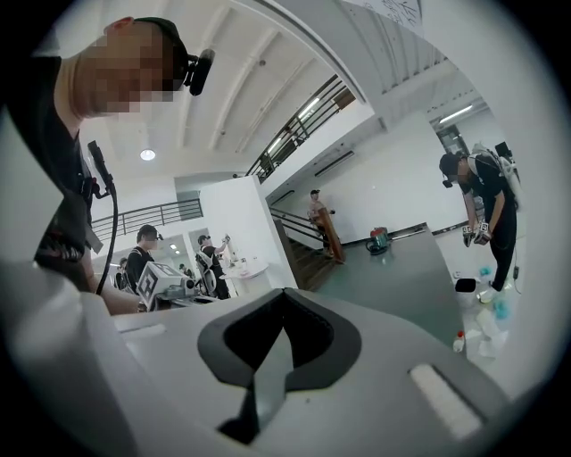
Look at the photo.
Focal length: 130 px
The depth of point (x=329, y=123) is 228.3 centimetres.
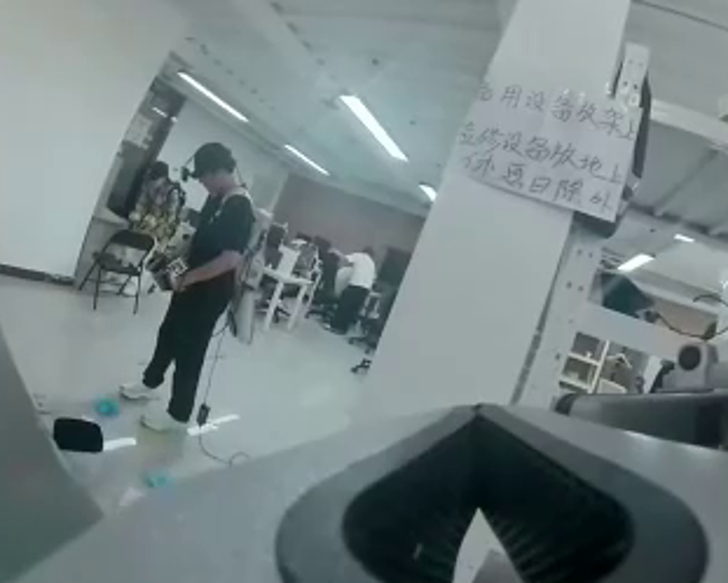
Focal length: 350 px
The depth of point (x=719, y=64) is 90.3 centimetres.
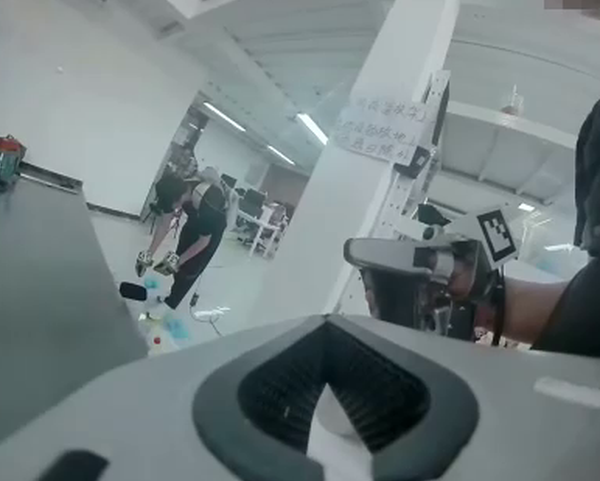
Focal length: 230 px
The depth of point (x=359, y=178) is 64.0 centimetres.
